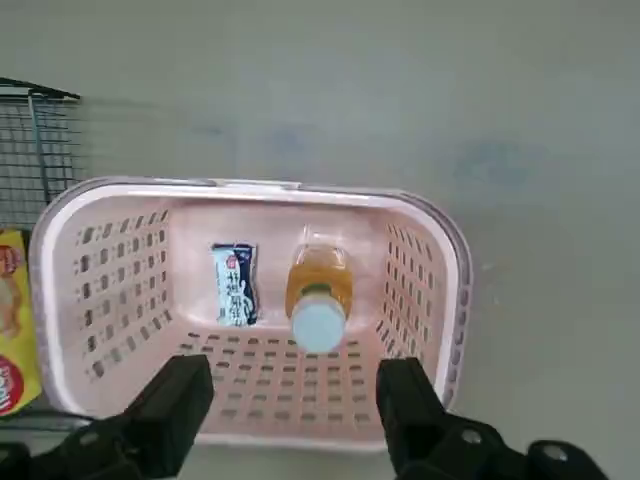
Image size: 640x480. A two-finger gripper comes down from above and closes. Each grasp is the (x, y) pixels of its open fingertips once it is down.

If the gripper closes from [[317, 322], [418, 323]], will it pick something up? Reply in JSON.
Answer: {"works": false, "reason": "finger_hits_object"}

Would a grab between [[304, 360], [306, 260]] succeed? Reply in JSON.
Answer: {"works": true}

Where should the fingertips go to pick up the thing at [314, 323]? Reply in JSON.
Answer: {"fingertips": [[268, 313], [370, 310]]}

